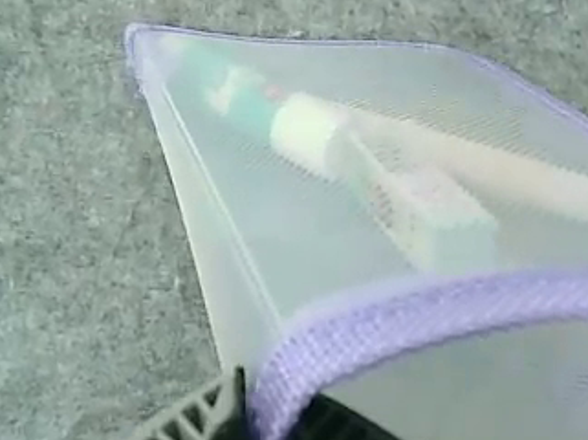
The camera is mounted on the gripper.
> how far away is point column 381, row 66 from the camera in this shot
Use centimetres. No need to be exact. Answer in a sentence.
Seen from the camera, point column 381, row 66 lies at a depth of 29 cm.
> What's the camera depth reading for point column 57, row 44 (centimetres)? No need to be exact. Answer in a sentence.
The z-distance from the camera to point column 57, row 44 is 29 cm.
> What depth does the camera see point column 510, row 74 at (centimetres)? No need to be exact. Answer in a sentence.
The camera sees point column 510, row 74 at a depth of 32 cm.
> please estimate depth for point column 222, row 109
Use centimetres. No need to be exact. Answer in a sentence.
Point column 222, row 109 sits 24 cm from the camera.
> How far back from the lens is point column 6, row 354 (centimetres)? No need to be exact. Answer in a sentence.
In camera coordinates, point column 6, row 354 has a depth of 27 cm.
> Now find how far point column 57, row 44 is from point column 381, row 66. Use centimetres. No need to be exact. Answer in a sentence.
In the real scene, point column 381, row 66 and point column 57, row 44 are separated by 11 cm, point to point.
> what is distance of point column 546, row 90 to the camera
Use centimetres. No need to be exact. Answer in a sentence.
Point column 546, row 90 lies at roughly 32 cm from the camera.
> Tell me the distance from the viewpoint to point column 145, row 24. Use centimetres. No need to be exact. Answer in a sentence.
The distance from the camera to point column 145, row 24 is 30 cm.
